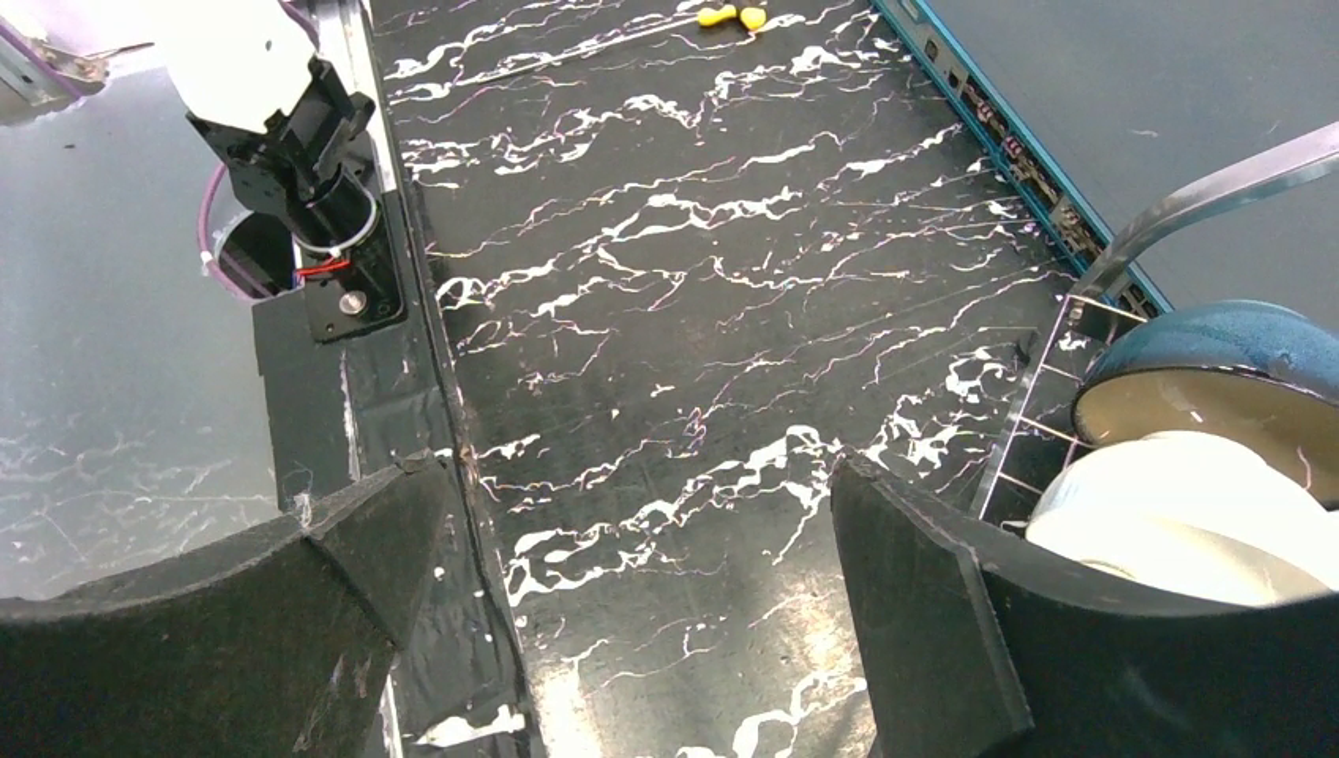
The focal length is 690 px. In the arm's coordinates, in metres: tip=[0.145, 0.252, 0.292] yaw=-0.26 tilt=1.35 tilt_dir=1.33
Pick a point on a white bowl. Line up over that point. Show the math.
White bowl: pixel (1185, 490)
Spot straight below the gripper: (691, 637)
Gap right in the image ≈ 0.207 m
Gap up in the image ≈ 0.033 m
Image right, in the arm's axes = (cos(yaw), sin(yaw)) = (cos(-0.26), sin(-0.26)) = (0.966, -0.257)
Image up, in the arm's axes = (-sin(yaw), cos(yaw)) = (0.257, 0.966)
Move = gap right × image right + gap up × image up = 0.207 × (0.966, -0.257) + 0.033 × (0.257, 0.966) = (0.208, -0.021) m
Target = tip + move = (0.145, 0.252) + (0.208, -0.021) = (0.353, 0.231) m
Length of the move = √(0.208² + (-0.021)²) = 0.209 m
Lined up to begin with (within 0.02 m)? 0.209 ≥ 0.02, so no
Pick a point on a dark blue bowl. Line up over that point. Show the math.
Dark blue bowl: pixel (1232, 340)
Spot straight below the gripper: (691, 637)
Gap right in the image ≈ 0.246 m
Gap up in the image ≈ 0.099 m
Image right, in the arm's axes = (cos(yaw), sin(yaw)) = (cos(-0.26), sin(-0.26)) = (0.966, -0.257)
Image up, in the arm's axes = (-sin(yaw), cos(yaw)) = (0.257, 0.966)
Move = gap right × image right + gap up × image up = 0.246 × (0.966, -0.257) + 0.099 × (0.257, 0.966) = (0.263, 0.032) m
Target = tip + move = (0.145, 0.252) + (0.263, 0.032) = (0.408, 0.284) m
Length of the move = √(0.263² + 0.032²) = 0.265 m
Lined up to begin with (within 0.02 m)? 0.265 ≥ 0.02, so no
